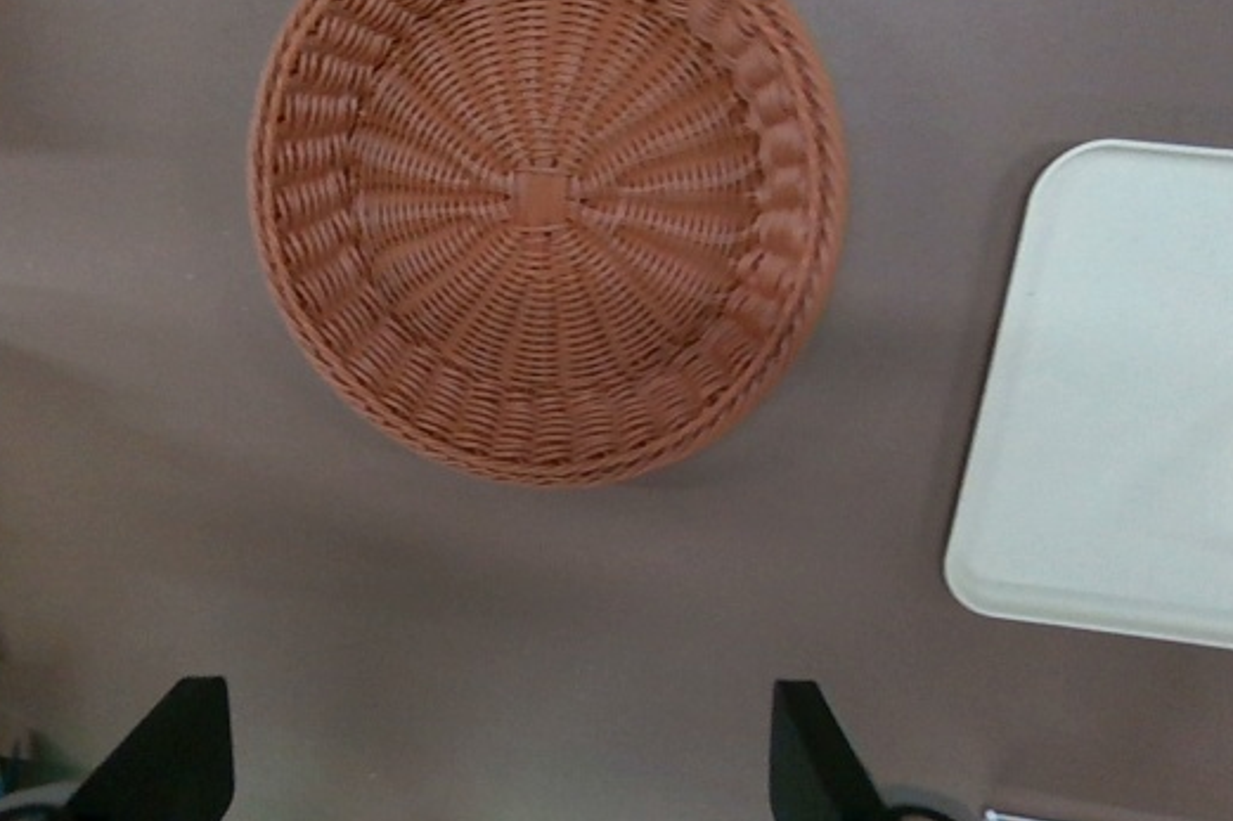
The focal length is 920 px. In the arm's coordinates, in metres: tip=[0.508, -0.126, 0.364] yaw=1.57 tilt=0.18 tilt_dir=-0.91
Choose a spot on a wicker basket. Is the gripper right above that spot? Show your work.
Wicker basket: at (550, 173)
Where the gripper would land: (642, 319)
Error right in the image ~ -0.048 m
Error up in the image ~ 0.077 m
Image right, in the arm's axes = (cos(yaw), sin(yaw)) = (cos(1.57), sin(1.57)) = (0.001, 1.000)
Image up, in the arm's axes = (-sin(yaw), cos(yaw)) = (-1.000, 0.001)
Move = error right * image right + error up * image up = -0.048 * (0.001, 1.000) + 0.077 * (-1.000, 0.001) = (-0.077, -0.048) m
New position = tip + move = (0.508, -0.126) + (-0.077, -0.048) = (0.431, -0.174) m
Length of the move = sqrt((-0.077)**2 + (-0.048)**2) = 0.091 m
Lined up (within 0.02 m)? 0.091 >= 0.02, so no
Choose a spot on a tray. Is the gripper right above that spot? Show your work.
Tray: at (1139, 389)
Where the gripper would land: (642, 319)
Error right in the image ~ 0.262 m
Error up in the image ~ -0.036 m
Image right, in the arm's axes = (cos(yaw), sin(yaw)) = (cos(1.57), sin(1.57)) = (0.001, 1.000)
Image up, in the arm's axes = (-sin(yaw), cos(yaw)) = (-1.000, 0.001)
Move = error right * image right + error up * image up = 0.262 * (0.001, 1.000) + (-0.036) * (-1.000, 0.001) = (0.036, 0.262) m
New position = tip + move = (0.508, -0.126) + (0.036, 0.262) = (0.544, 0.136) m
Length of the move = sqrt(0.036**2 + 0.262**2) = 0.264 m
Lined up (within 0.02 m)? 0.264 >= 0.02, so no
